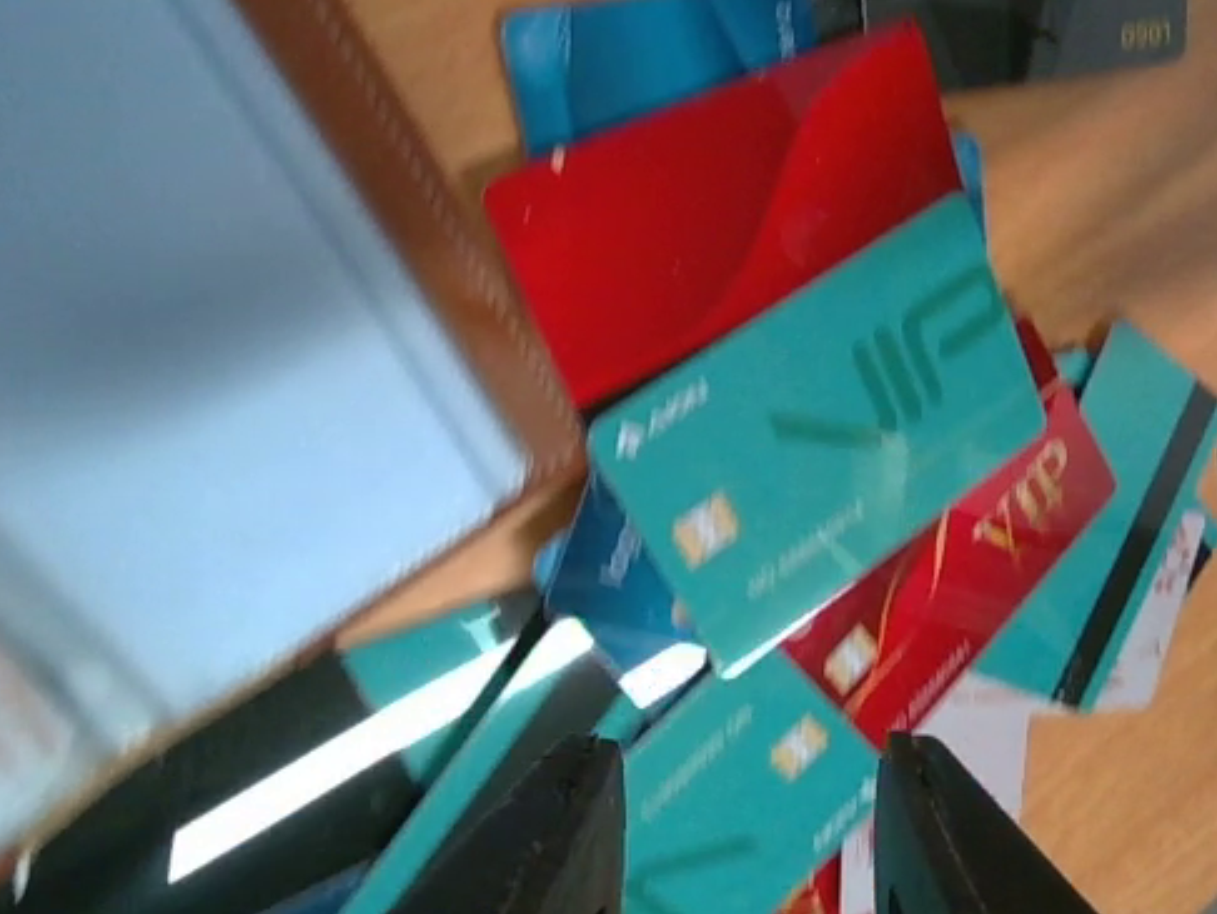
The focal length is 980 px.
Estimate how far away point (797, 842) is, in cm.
19.9
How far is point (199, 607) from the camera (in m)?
0.134
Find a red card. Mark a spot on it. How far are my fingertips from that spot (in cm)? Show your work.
Where the fingertips would meet: at (750, 788), depth ≈ 9.5 cm
Red card: at (664, 229), depth ≈ 16.0 cm
Forward = object depth - fingertip depth = 16.0 - 9.5 = 6.5 cm
Right of the fingertips ≈ -1.3 cm
Down from the fingertips ≈ -6.8 cm
Straight-line distance = √(forward² + right² + down²) = √(6.5² + (-1.3)² + (-6.8)²) = 9.5 cm
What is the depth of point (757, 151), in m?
0.164
